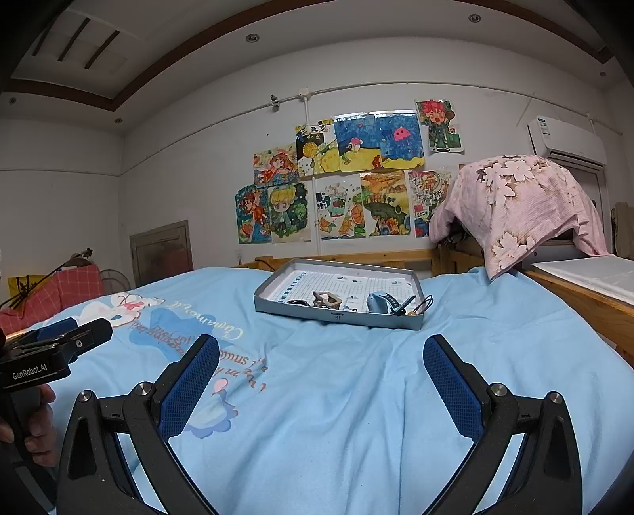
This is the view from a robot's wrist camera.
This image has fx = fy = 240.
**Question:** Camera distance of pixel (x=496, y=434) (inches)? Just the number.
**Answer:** 1.7

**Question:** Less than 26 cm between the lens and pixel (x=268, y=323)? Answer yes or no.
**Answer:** no

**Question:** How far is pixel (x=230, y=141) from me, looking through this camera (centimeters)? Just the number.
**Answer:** 147.7

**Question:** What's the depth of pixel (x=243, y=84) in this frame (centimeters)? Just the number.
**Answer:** 138.6

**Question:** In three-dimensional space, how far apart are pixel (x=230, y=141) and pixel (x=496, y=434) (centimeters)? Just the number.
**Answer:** 184.3

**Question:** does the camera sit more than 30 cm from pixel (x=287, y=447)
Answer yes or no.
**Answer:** no

